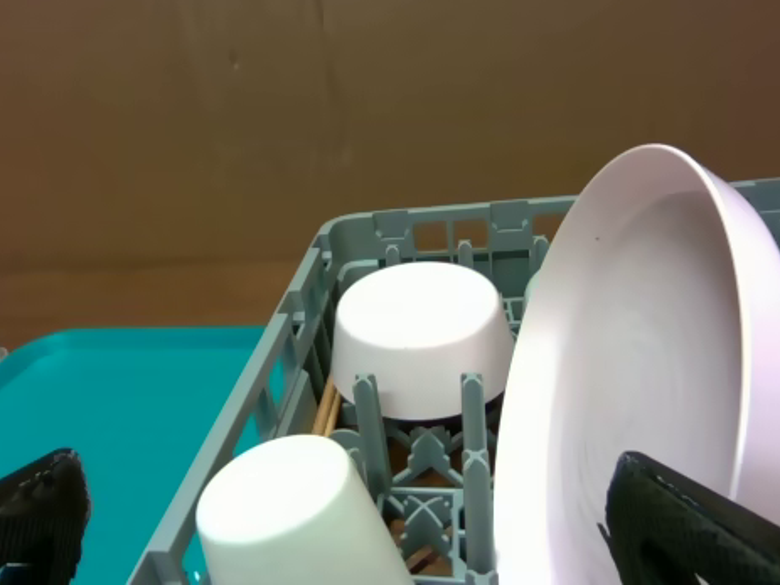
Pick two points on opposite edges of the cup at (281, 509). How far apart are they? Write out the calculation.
Real size ≈ 6.0 cm
Endpoints: (197, 509), (376, 509)
Size in pixels = 376 − 197 = 179 px
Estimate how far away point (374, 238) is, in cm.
46.3
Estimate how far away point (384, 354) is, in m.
0.298
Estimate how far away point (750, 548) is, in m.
0.063
